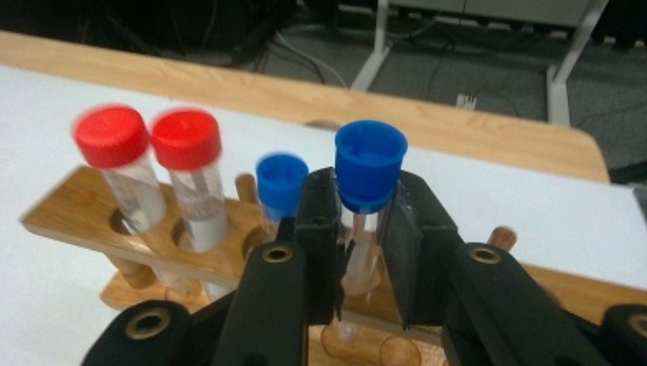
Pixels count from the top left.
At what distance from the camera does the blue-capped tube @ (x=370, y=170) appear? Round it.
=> 7 cm
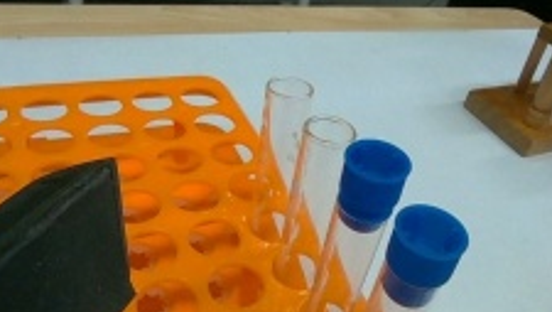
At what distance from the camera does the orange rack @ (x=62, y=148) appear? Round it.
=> 22 cm
